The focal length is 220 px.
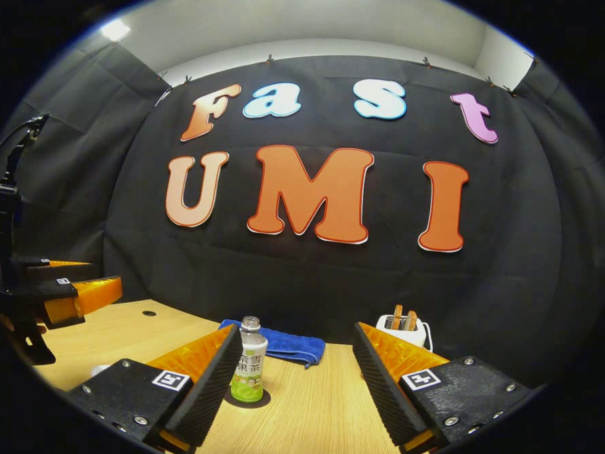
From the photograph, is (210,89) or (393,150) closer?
(393,150)

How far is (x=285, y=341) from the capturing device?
20.41 inches

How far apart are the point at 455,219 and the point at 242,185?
2.133ft

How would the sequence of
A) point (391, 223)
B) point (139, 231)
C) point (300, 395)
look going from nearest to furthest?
point (300, 395) → point (391, 223) → point (139, 231)

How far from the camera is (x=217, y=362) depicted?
0.272 feet

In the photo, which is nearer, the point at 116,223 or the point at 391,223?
the point at 391,223

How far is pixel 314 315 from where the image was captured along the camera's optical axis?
0.58m

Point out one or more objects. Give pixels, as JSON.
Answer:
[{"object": "dark round coaster", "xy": [262, 400]}]

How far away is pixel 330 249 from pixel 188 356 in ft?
1.67

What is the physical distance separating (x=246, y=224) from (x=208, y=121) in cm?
55.9

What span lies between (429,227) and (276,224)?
1.410ft

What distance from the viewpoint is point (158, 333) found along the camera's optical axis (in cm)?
44.5

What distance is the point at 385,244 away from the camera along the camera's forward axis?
1.798 ft

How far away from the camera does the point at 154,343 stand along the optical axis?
1.272ft

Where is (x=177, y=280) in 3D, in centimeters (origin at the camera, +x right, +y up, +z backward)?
(-43.8, -21.3, -65.2)

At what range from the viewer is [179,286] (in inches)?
25.56

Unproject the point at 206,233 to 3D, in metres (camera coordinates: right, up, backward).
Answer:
(-0.308, -0.022, -0.647)

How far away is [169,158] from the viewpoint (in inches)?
28.44
